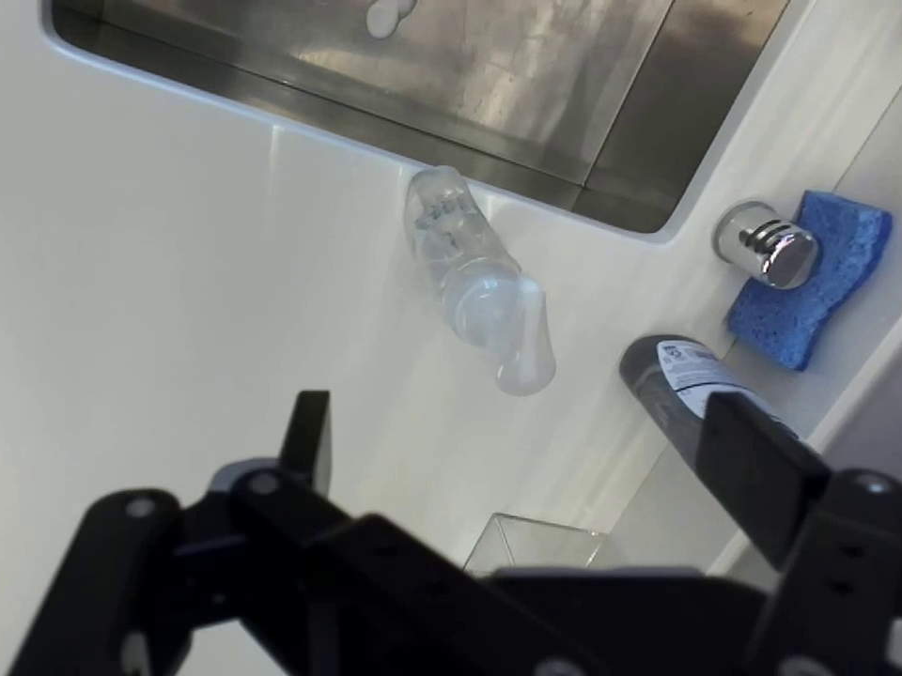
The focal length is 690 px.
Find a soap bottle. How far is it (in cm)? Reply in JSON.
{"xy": [676, 394], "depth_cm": 44.5}
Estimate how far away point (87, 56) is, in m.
0.381
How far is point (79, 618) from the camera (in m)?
0.085
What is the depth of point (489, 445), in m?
0.542
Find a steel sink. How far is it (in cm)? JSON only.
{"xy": [531, 75], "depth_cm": 57.4}
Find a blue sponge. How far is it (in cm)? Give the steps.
Position in the image: (841, 263)
Opposite edges: (759, 353), (858, 202)
Apparent size = √((858 - 759)² + (353 - 202)²) = 181 px
True size ≈ 11.0 cm
Depth = focal length · true size / apparent size = 690 · 11.0 / 181 = 41.9 cm
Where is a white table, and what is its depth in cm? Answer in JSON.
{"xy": [62, 310], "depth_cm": 44.8}
